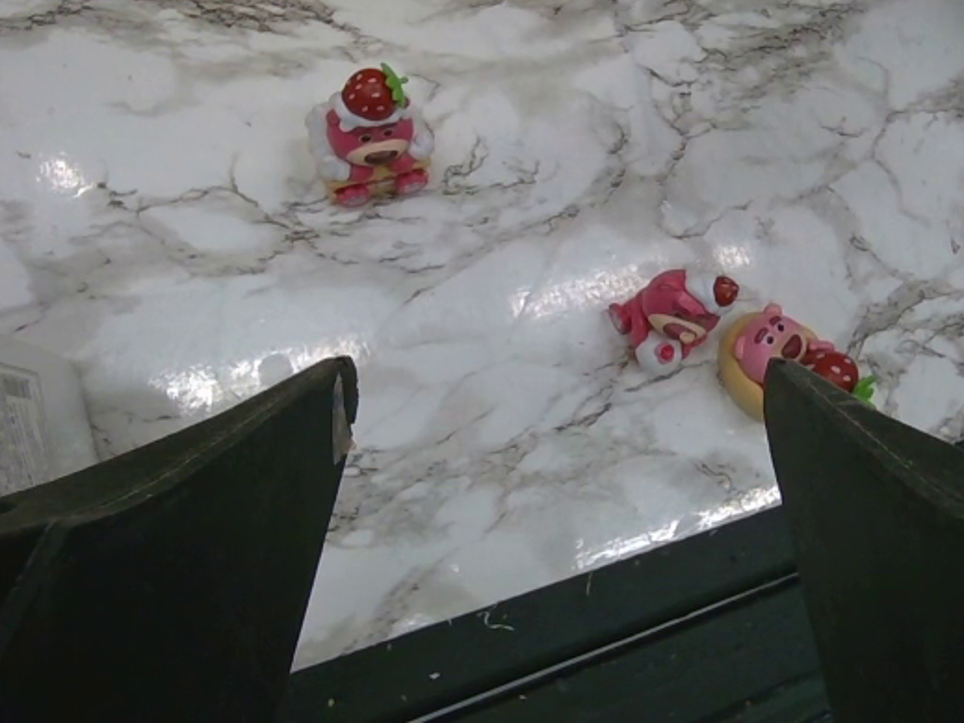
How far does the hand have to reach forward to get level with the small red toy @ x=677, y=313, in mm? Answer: 119 mm
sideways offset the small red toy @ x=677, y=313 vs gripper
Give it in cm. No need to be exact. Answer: 5 cm to the right
